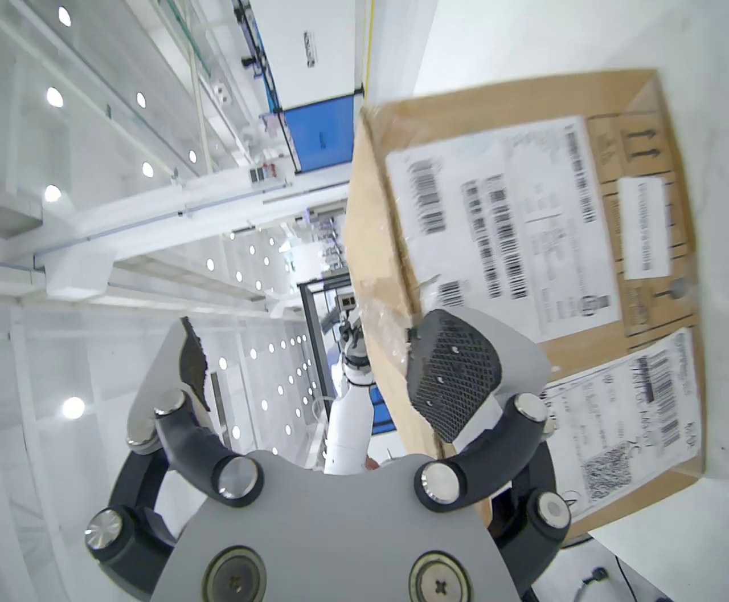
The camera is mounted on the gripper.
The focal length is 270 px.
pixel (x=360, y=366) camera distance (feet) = 1.8
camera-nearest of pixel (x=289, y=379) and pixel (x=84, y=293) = pixel (x=84, y=293)
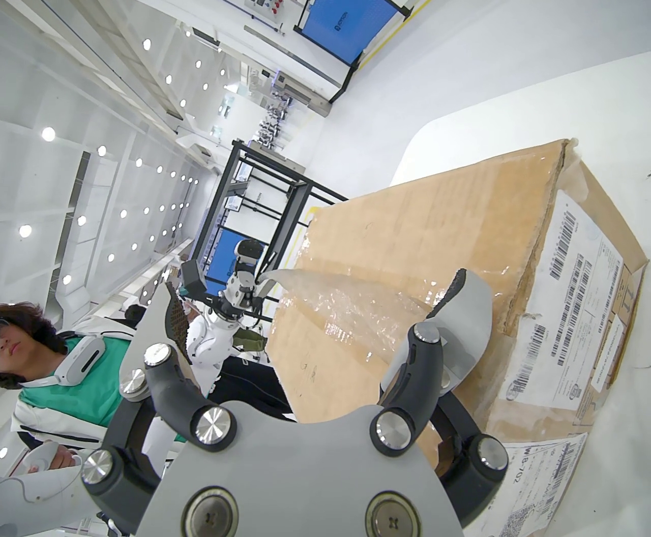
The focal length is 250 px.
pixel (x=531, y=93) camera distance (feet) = 0.9
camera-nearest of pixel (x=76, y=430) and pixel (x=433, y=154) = pixel (x=433, y=154)
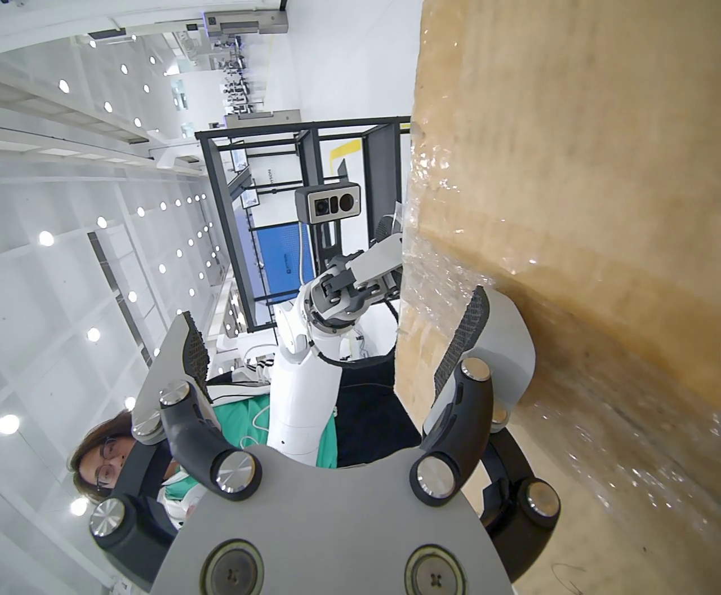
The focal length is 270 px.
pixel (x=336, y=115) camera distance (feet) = 8.2
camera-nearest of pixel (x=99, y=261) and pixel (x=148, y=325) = pixel (x=99, y=261)
